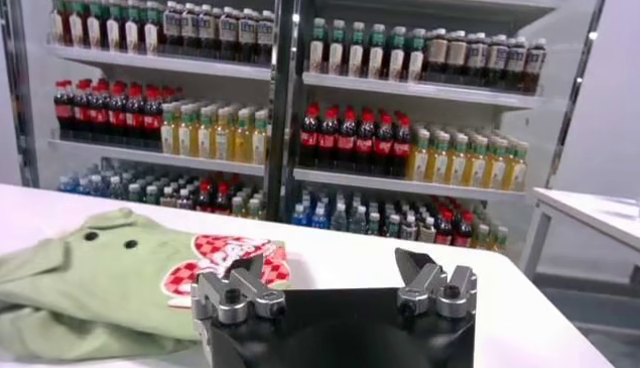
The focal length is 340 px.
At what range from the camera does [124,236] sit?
0.390 metres

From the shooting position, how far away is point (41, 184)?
1.439m

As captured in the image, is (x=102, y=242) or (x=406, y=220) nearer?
(x=102, y=242)

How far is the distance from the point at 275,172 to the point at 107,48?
2.696ft

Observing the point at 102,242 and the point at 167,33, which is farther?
the point at 167,33

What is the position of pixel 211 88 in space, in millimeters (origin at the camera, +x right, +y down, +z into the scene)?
(-498, -438, 1536)

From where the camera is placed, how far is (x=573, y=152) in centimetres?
173.3

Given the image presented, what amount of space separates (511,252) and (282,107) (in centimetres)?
106.0

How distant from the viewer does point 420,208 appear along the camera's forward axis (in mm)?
1415

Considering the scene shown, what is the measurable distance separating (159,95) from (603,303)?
2.568 metres

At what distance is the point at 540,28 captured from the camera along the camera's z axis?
127.9 cm

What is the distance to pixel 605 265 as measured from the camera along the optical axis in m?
1.932

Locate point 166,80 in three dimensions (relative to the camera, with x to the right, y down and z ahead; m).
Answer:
(-0.702, -0.476, 1.536)

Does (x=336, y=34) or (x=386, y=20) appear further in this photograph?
(x=386, y=20)

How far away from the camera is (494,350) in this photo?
32.8 cm

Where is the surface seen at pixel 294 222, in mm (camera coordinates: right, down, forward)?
(-99, 151, 1320)

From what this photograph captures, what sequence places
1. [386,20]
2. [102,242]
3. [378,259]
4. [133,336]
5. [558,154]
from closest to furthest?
[133,336] < [102,242] < [378,259] < [558,154] < [386,20]

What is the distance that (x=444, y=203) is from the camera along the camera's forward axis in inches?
55.82

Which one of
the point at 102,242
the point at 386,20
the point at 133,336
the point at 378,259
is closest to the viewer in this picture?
the point at 133,336

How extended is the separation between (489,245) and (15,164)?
2630 mm

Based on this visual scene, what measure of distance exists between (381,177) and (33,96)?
6.730 ft

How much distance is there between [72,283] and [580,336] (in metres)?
0.526

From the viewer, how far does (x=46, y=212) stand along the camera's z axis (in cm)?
51.7
